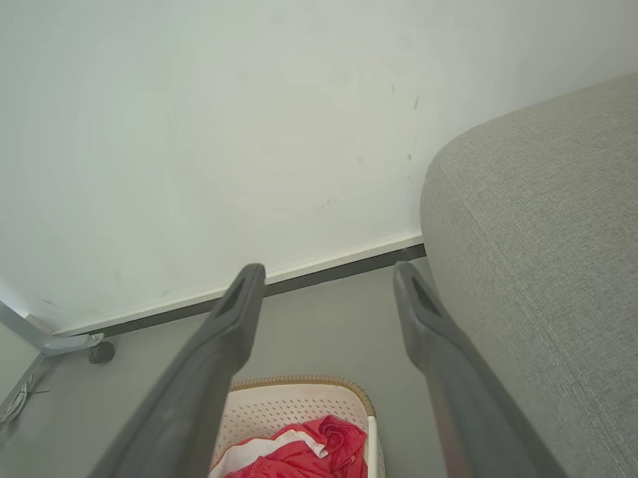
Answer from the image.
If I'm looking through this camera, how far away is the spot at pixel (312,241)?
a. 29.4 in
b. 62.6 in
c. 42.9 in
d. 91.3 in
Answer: a.
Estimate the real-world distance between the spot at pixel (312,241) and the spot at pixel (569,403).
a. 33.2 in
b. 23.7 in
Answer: b.
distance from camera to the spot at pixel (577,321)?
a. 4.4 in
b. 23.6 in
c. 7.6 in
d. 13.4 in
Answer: c.
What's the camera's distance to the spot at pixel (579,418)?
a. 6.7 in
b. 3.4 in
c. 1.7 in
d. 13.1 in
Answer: a.
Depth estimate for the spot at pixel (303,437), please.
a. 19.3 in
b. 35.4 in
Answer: a.
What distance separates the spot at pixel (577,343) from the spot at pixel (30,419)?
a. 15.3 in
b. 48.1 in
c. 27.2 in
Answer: b.
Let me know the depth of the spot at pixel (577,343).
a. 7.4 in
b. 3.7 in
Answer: a.
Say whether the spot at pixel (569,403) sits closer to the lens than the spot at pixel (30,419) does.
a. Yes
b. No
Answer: a.
